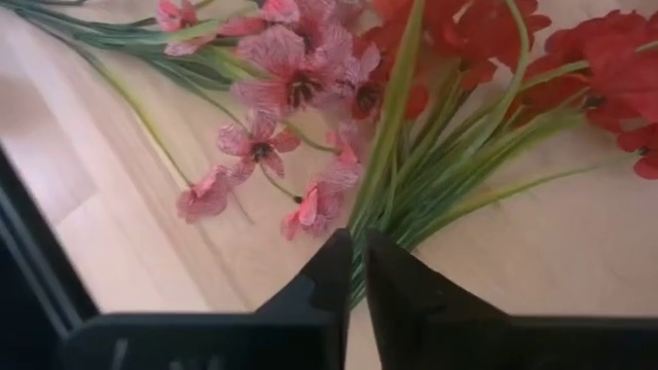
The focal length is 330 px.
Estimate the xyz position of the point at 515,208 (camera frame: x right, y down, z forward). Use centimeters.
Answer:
(9.0, 1.1, 16.0)

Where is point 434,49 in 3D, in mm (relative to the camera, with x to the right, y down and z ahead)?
(44, -56, 136)

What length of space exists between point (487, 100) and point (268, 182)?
0.12 m

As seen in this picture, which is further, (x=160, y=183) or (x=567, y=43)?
(x=160, y=183)

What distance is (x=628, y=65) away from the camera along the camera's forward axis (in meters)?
0.11

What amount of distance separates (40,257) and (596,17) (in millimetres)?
336

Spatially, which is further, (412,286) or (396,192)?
(396,192)

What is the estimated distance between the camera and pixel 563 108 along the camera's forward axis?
13.3 cm

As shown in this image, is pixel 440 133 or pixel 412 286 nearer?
pixel 412 286

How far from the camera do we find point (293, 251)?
0.605ft

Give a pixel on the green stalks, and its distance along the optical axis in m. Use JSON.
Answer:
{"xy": [382, 220], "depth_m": 0.157}

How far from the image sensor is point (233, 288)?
0.19 meters

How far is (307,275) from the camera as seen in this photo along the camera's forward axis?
6.8 cm

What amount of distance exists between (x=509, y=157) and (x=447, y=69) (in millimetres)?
52

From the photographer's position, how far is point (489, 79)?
0.14 metres

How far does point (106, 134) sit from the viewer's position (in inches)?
8.20

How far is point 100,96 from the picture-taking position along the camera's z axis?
20.8 cm

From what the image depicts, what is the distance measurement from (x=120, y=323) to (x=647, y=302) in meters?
0.21
